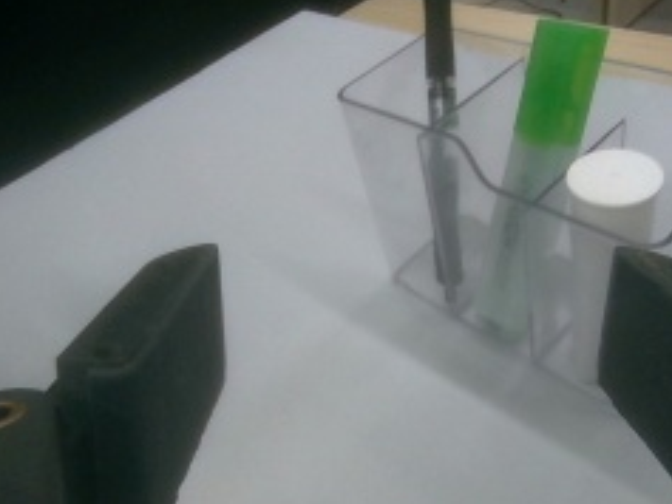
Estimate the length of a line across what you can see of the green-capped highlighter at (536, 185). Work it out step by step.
Physical size ≈ 11.8 cm
Edge pixels: (503, 334), (573, 24)
Size in pixels = √((573 - 503)² + (334 - 24)²) = 318 px
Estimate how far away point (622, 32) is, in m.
0.47
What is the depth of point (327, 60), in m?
0.49
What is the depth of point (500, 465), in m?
0.22
